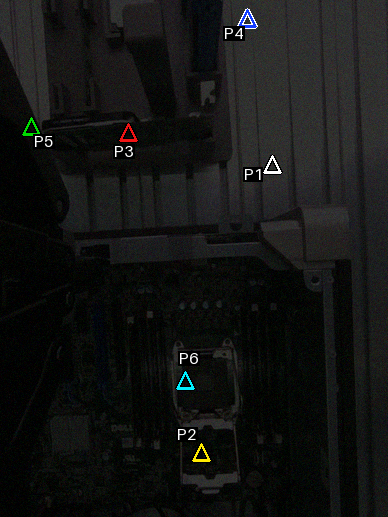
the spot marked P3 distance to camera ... 0.311 meters
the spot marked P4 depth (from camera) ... 0.370 meters
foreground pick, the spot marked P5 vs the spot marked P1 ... The spot marked P5
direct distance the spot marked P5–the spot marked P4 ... 0.394 meters
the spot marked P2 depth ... 0.366 meters
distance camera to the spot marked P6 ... 0.362 meters
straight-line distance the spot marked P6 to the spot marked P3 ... 0.273 meters
